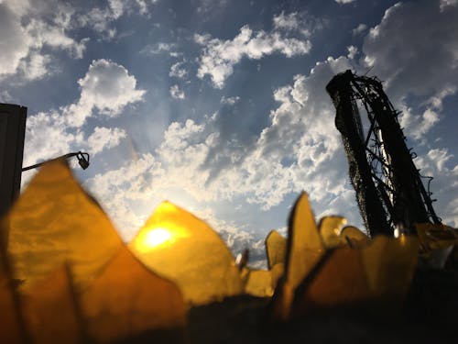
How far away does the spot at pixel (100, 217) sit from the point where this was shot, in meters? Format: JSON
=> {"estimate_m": 0.180}
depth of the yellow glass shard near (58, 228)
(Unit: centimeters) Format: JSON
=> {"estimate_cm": 18.1}
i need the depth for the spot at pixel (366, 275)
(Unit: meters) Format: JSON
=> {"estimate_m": 0.162}
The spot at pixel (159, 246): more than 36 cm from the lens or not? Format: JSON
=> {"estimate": false}
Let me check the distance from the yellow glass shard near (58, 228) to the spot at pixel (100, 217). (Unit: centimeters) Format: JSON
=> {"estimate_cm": 1.6}
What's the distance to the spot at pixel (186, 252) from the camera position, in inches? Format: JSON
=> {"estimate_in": 7.6}
